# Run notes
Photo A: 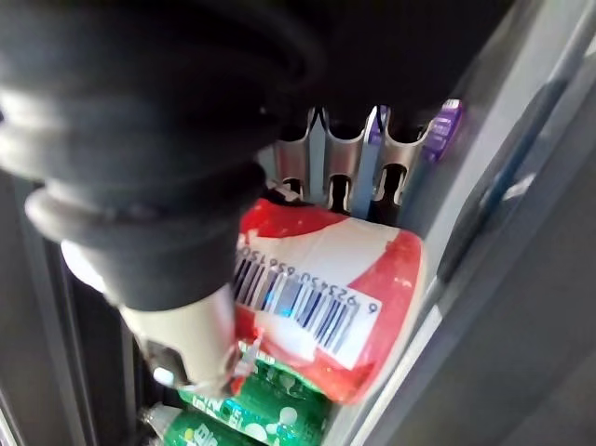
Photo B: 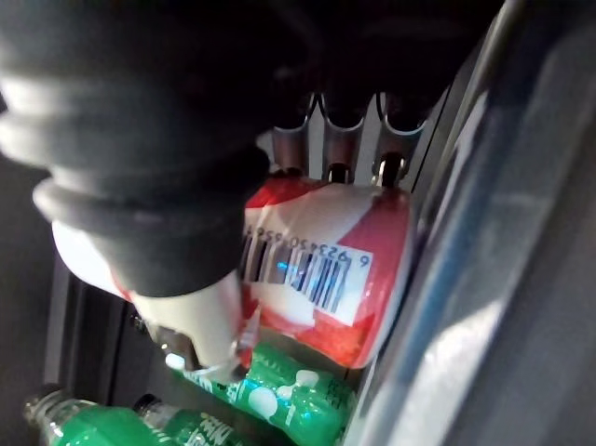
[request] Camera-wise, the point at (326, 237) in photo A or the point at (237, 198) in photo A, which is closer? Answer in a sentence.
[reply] In the depth comparison of the point at (326, 237) in photo A and the point at (237, 198) in photo A, the closer one is the point at (237, 198) in photo A.
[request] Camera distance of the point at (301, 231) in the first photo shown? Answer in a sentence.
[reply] The point at (301, 231) in the first photo shown appears at a camera distance of 10.0 cm.
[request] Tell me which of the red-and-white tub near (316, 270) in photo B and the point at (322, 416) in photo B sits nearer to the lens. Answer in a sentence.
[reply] Of the red-and-white tub near (316, 270) in photo B and the point at (322, 416) in photo B, the shallower in depth is the red-and-white tub near (316, 270) in photo B.
